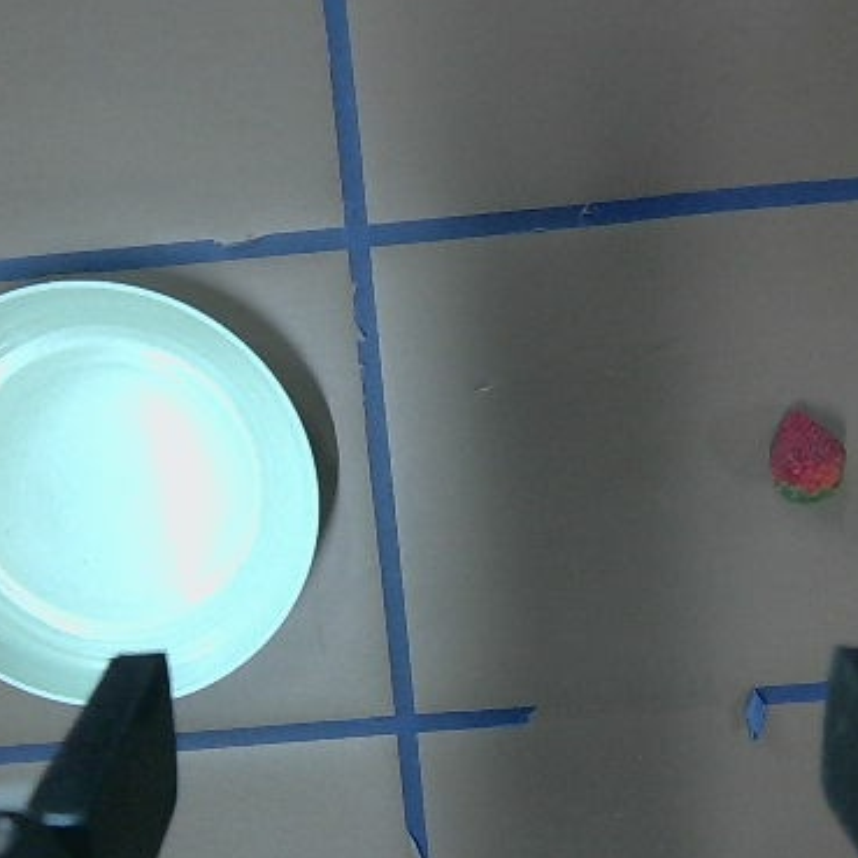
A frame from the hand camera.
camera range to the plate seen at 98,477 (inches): 20
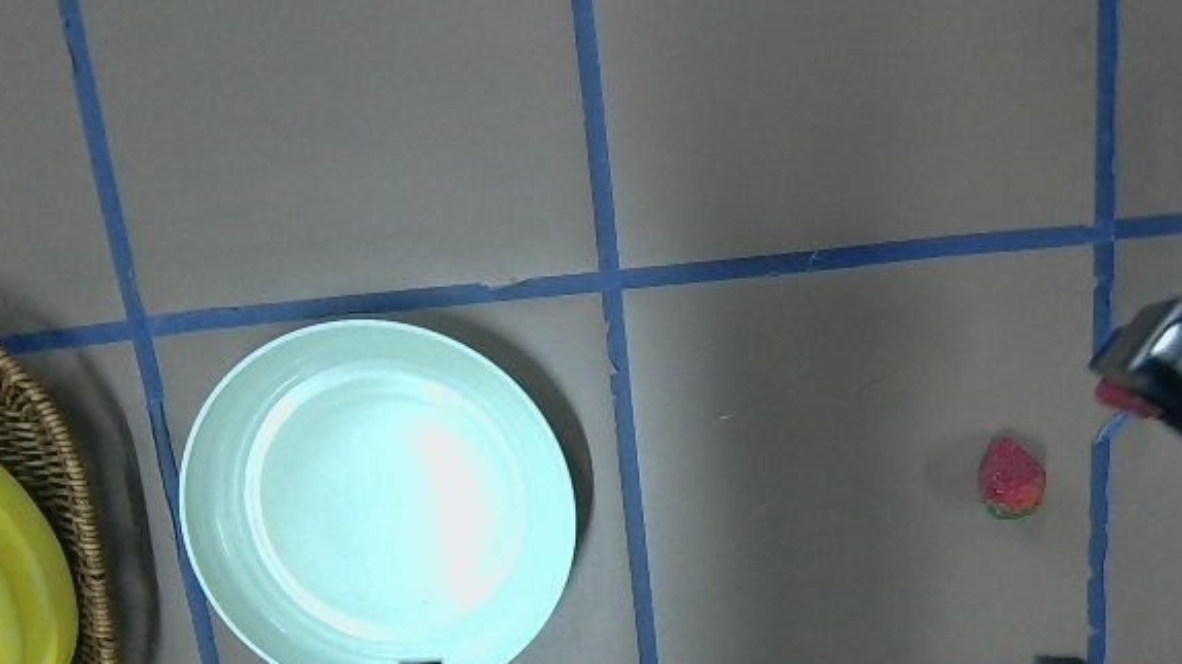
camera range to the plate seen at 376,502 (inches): 19
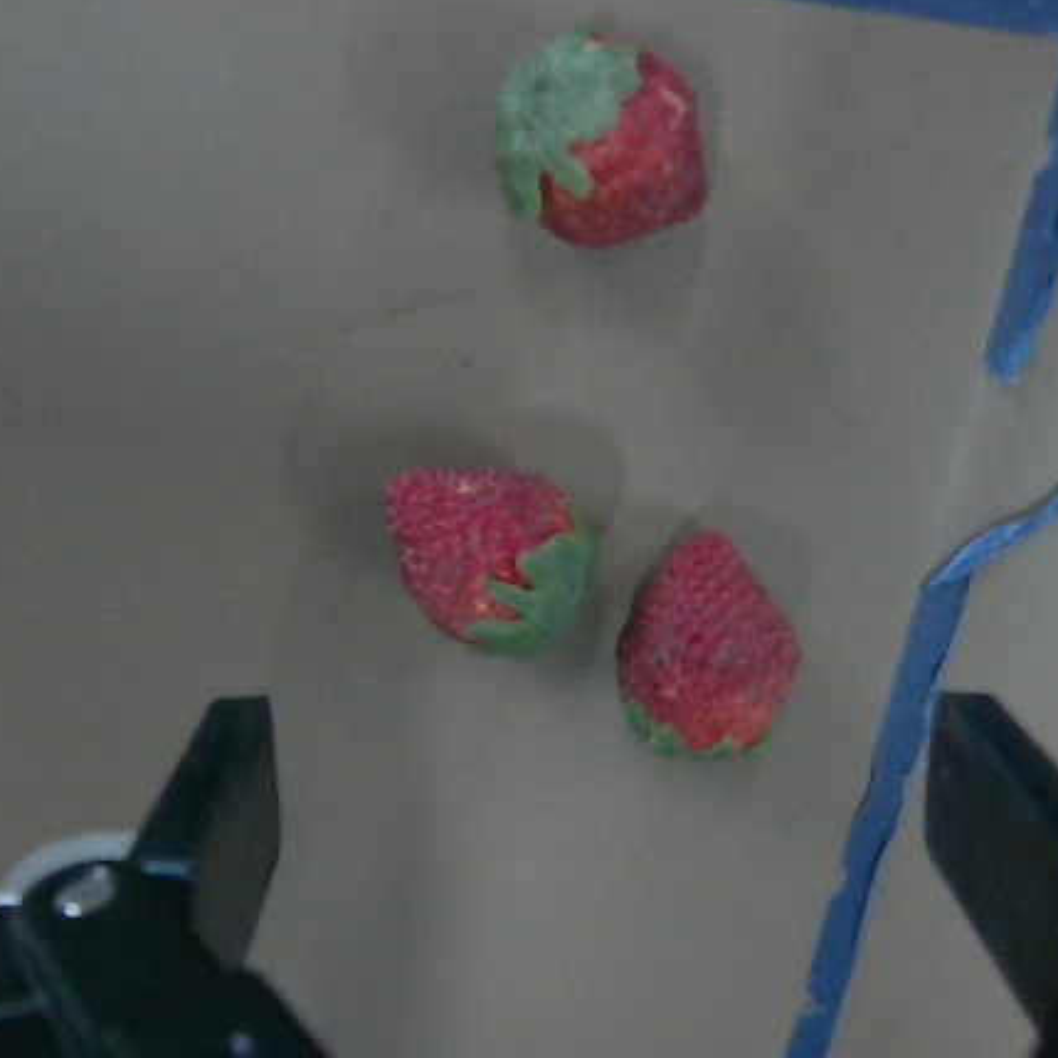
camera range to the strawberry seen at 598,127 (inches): 6
